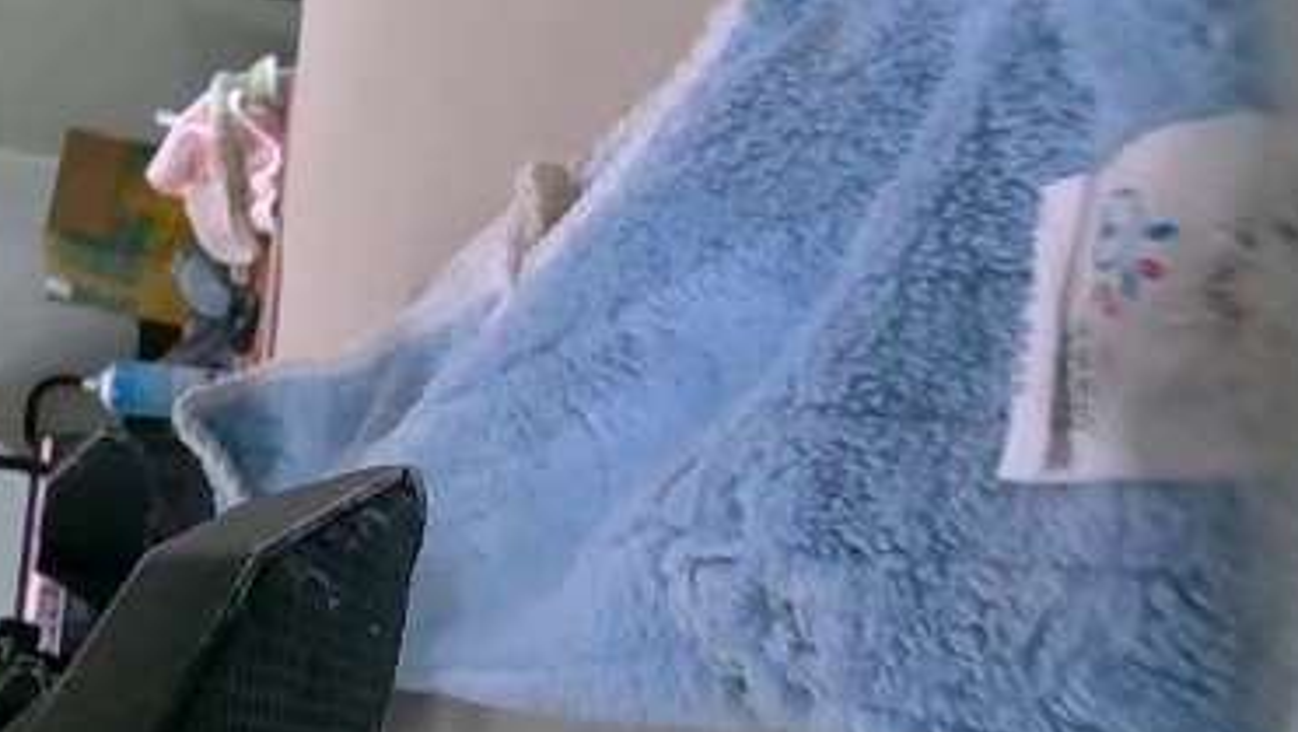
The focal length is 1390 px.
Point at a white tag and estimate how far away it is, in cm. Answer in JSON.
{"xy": [1124, 383], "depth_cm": 8.5}
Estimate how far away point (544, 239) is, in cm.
23.4
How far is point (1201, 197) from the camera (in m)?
0.085
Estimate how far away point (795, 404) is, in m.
0.118
